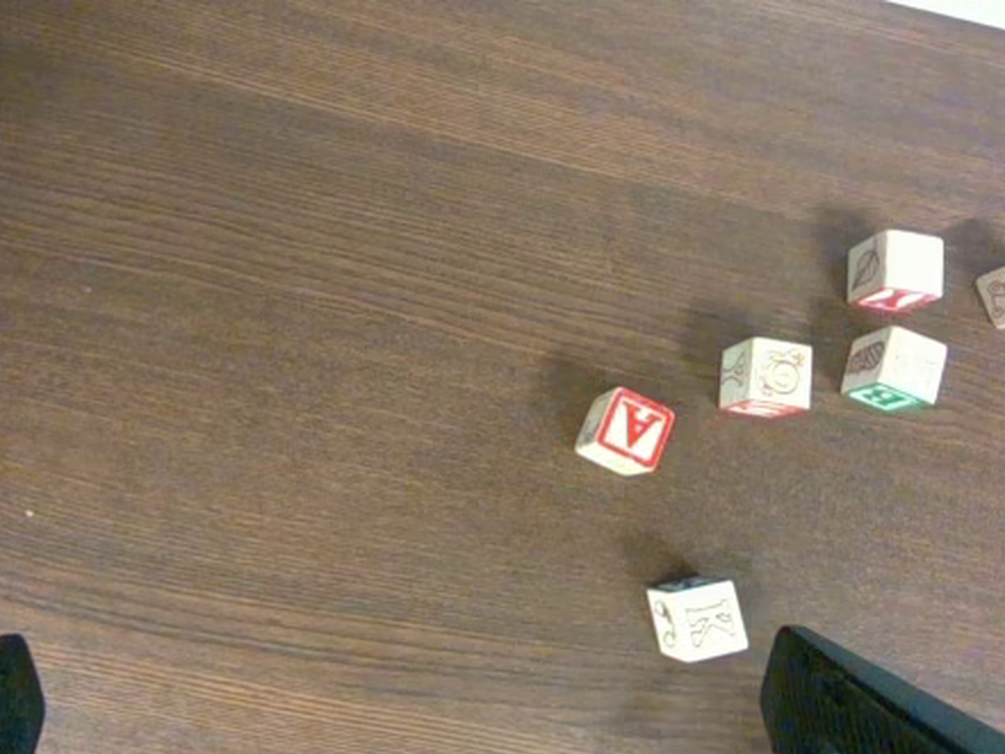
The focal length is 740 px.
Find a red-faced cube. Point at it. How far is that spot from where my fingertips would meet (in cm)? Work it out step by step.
Where the fingertips would meet: pixel (400, 674), depth ≈ 9.5 cm
Red-faced cube: pixel (625, 429), depth ≈ 33.5 cm
Forward = object depth - fingertip depth = 33.5 - 9.5 = 24.0 cm
Right of the fingertips ≈ 10.0 cm
Down from the fingertips ≈ -2.6 cm
Total distance = √(forward² + right² + down²) = √(24.0² + 10.0² + (-2.6)²) = 26.1 cm
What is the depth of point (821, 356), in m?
0.385
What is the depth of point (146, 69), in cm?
37.7
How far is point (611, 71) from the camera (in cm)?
40.2
